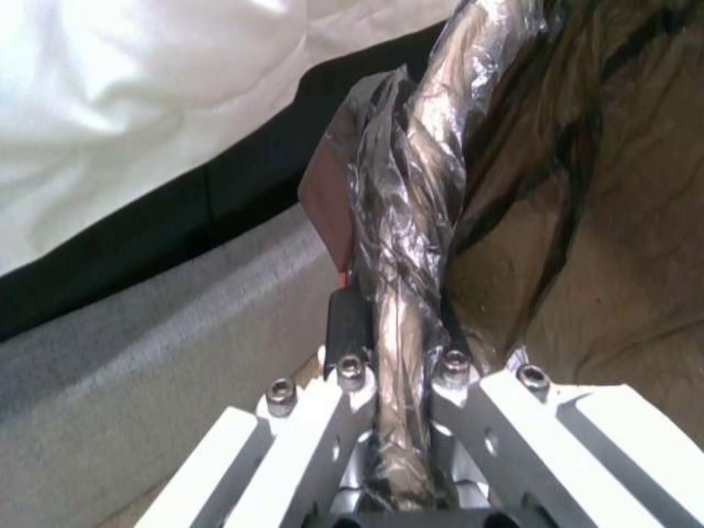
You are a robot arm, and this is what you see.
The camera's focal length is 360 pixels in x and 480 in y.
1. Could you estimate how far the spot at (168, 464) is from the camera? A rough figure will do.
The image puts the spot at (168, 464) at a depth of 30 centimeters.
